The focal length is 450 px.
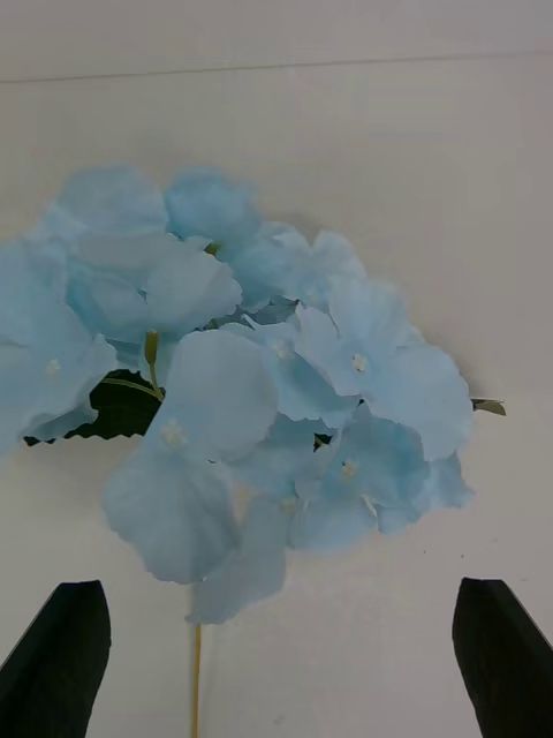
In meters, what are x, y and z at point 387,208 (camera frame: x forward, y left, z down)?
(0.210, -0.054, -0.076)

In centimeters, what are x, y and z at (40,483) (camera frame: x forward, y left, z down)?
(21.8, 11.1, 5.5)

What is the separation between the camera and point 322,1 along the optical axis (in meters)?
0.201

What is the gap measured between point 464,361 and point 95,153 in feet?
0.649

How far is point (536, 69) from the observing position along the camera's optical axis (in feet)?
0.676

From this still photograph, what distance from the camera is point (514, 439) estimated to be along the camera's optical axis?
0.221m

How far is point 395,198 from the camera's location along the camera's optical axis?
21.0 cm

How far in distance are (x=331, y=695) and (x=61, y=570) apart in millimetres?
152

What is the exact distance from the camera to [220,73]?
0.203 m

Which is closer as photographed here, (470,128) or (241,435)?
(241,435)

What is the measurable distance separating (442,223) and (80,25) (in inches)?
7.34

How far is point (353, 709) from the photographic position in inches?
9.14

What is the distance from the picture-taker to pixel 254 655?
0.749 feet

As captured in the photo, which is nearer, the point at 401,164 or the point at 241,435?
the point at 241,435

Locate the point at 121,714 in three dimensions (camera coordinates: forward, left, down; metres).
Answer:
(0.230, 0.076, 0.176)

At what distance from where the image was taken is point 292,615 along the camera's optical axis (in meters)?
0.227

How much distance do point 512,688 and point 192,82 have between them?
9.35 inches

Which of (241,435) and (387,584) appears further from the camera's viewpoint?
(387,584)

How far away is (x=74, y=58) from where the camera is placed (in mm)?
201

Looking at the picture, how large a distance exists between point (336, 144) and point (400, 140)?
1.16 inches

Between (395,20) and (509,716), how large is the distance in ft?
0.830
